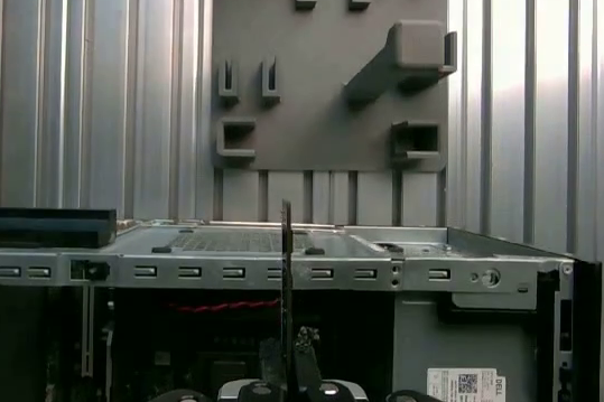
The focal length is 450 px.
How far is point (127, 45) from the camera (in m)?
0.393
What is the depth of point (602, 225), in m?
0.393
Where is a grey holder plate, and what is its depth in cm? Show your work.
Location: (299, 36)
Edge pixels: (213, 44), (454, 44)
Span in the image = 454 - 213 = 241 px
Physical span ≈ 19.9 cm
Distance = focal length × physical span / span in the image = 450 × 19.9 / 241 = 37.2 cm
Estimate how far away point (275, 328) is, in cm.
37.2
